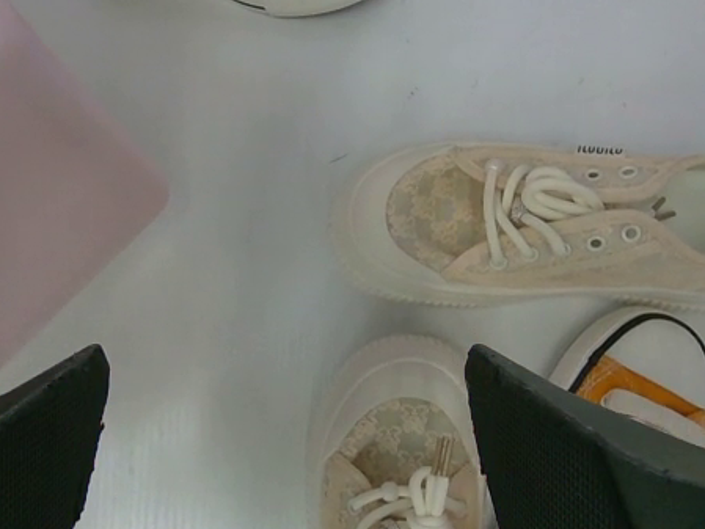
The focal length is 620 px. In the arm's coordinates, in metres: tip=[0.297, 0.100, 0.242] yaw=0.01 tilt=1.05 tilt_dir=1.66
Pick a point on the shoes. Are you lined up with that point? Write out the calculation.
Shoes: at (401, 506)
Going straight down, the gripper lands at: (338, 371)
Error right in the picture ≈ 0.031 m
Error up in the picture ≈ -0.066 m
Picture right, in the arm's axes = (cos(yaw), sin(yaw)) = (cos(0.01), sin(0.01)) = (1.000, 0.010)
Picture up, in the arm's axes = (-sin(yaw), cos(yaw)) = (-0.010, 1.000)
Move = error right · picture right + error up · picture up = 0.031 · (1.000, 0.010) + (-0.066) · (-0.010, 1.000) = (0.032, -0.066) m
Goal = tip + move = (0.297, 0.100) + (0.032, -0.066) = (0.329, 0.034) m
Length of the move = √(0.032² + (-0.066)²) = 0.073 m
Lined up (within 0.02 m)? 0.073 ≥ 0.02, so no
